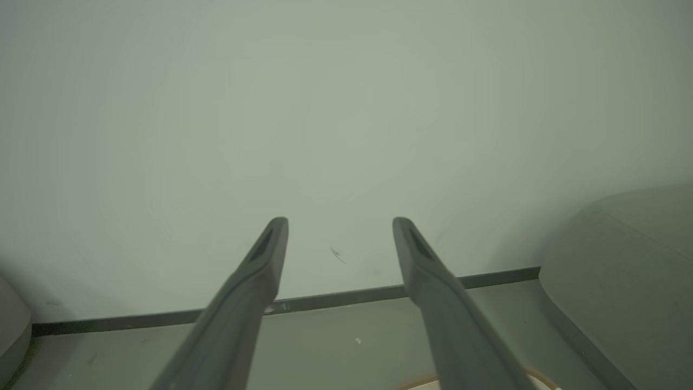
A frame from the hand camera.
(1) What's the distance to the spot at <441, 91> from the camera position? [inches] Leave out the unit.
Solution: 18.9
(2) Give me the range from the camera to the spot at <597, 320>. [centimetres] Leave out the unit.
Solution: 43.6
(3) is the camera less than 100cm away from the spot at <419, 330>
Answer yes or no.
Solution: Yes
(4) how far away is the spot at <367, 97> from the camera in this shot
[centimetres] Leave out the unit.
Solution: 47.3
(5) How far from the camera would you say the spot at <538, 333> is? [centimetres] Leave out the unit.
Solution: 58.2
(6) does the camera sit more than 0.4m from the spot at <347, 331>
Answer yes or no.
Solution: Yes
